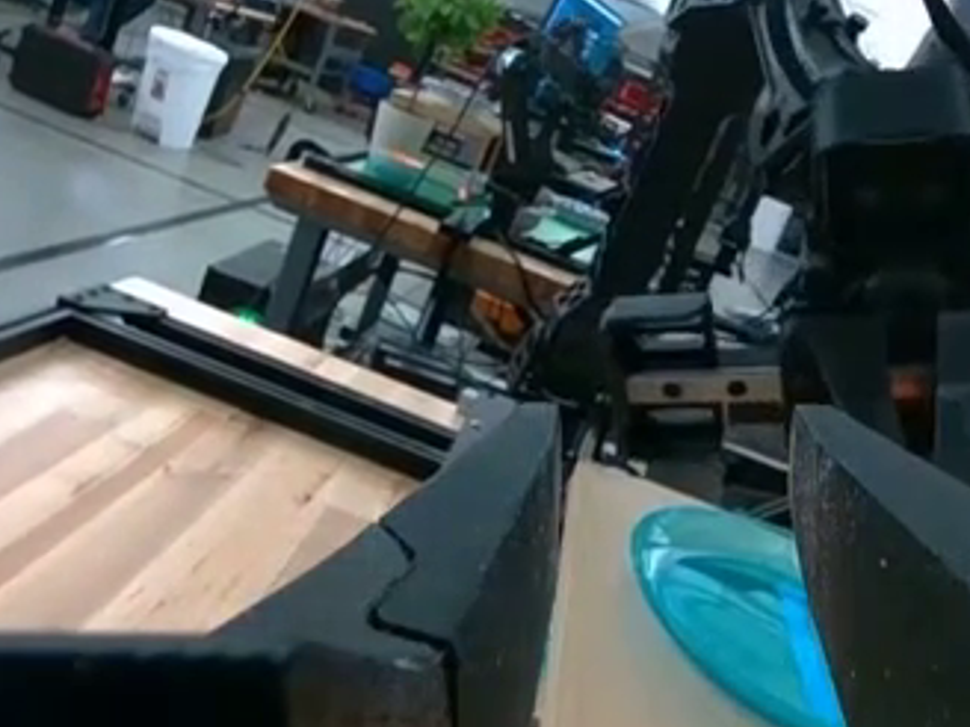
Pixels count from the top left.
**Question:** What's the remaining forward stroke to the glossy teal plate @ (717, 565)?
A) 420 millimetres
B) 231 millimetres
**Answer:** B)

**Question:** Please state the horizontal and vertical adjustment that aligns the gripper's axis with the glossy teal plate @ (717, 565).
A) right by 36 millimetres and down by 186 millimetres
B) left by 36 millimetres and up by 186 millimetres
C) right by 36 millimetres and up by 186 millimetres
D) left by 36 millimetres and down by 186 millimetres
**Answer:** A)

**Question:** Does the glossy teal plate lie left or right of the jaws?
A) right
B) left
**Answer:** A)

